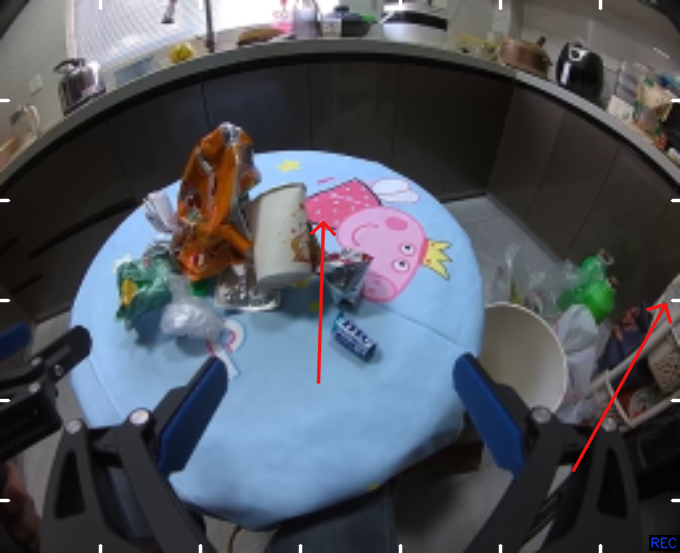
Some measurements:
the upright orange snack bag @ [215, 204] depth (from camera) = 0.237 meters.
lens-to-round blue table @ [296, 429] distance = 0.187 meters.
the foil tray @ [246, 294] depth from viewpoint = 0.263 meters.
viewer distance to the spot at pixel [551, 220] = 1.048 meters.
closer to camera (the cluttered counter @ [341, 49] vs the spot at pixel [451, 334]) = The spot at pixel [451, 334].
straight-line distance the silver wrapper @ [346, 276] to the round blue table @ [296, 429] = 0.132 meters.
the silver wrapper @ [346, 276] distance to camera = 0.236 meters.
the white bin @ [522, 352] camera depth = 0.403 meters.
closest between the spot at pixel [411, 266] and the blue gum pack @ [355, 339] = The blue gum pack @ [355, 339].
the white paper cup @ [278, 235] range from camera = 0.227 meters.
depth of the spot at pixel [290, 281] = 0.241 meters.
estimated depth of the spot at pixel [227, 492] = 0.148 meters.
